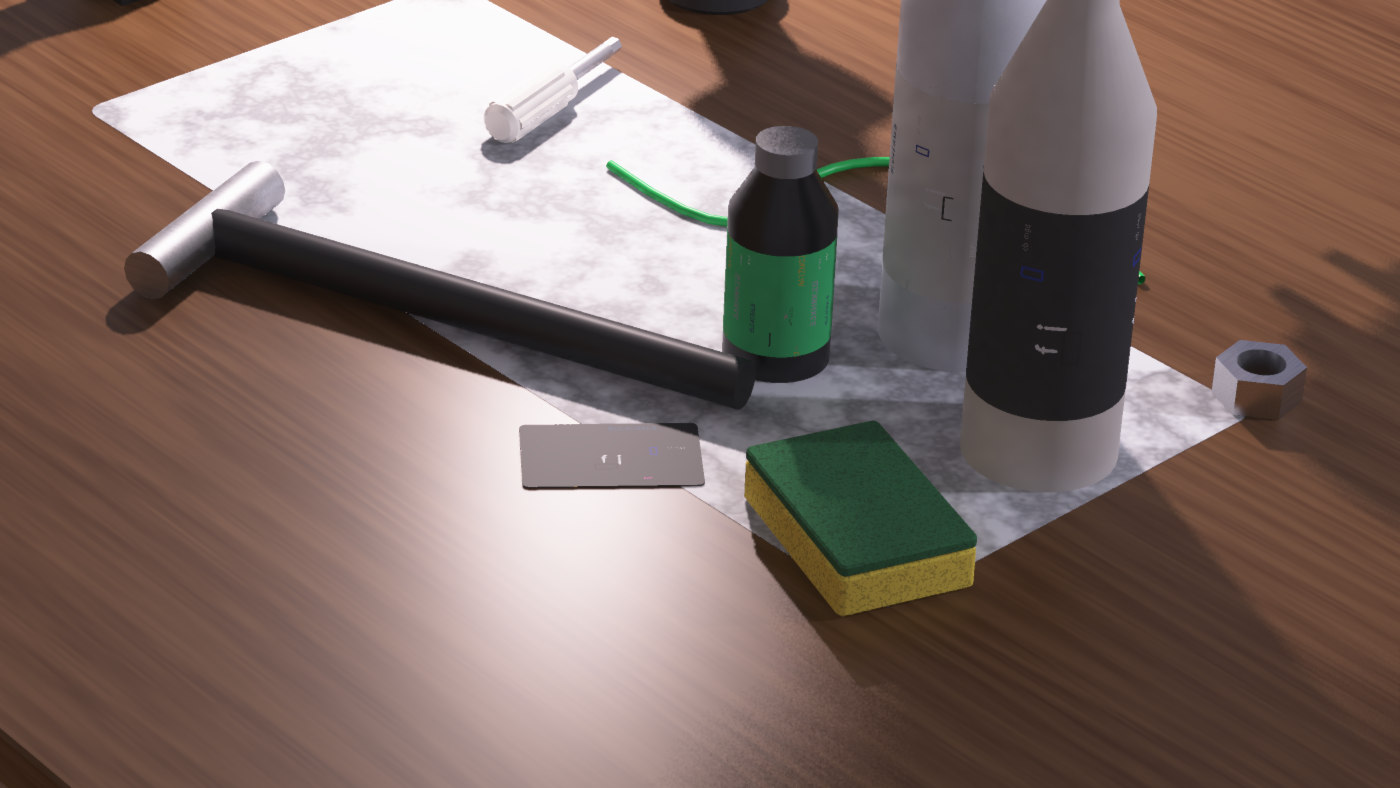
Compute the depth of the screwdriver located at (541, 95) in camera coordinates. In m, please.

1.98 m

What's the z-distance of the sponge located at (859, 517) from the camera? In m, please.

1.62 m

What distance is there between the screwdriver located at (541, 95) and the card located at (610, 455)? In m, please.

0.33 m

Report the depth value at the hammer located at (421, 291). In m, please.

1.80 m

